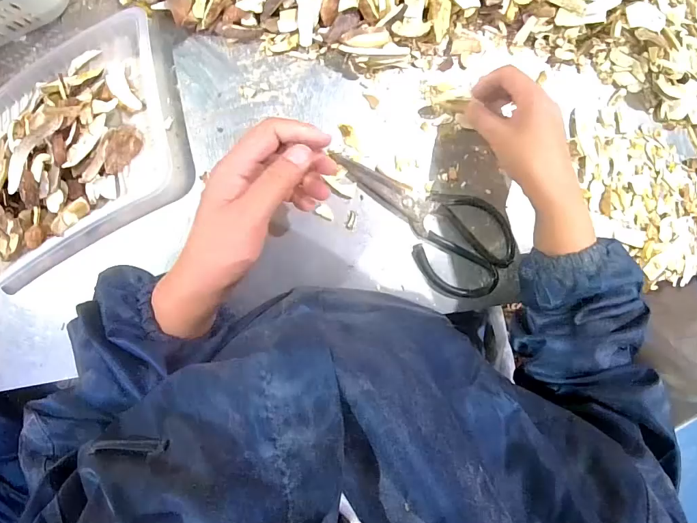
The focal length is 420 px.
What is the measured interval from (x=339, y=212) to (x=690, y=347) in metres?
0.740

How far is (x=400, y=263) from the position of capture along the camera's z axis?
1.304 ft

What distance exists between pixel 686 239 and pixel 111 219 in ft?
2.221

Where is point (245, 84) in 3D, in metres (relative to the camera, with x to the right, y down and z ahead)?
(-0.105, -0.169, 0.370)

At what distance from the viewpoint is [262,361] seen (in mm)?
203

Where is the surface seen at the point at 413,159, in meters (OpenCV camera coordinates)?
(0.059, -0.099, 0.395)

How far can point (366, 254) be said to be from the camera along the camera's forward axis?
1.297 ft

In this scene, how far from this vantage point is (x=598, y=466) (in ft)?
0.624

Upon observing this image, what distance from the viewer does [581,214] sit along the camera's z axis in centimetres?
30.6

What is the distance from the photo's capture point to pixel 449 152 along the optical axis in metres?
0.398

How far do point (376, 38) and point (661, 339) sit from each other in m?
0.776

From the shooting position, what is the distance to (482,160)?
15.84 inches

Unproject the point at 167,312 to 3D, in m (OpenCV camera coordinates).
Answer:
(-0.129, 0.030, 0.274)

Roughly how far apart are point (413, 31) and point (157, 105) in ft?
0.817

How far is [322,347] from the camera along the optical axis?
202 mm

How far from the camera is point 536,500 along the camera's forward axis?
171mm

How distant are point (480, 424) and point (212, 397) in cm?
14.5
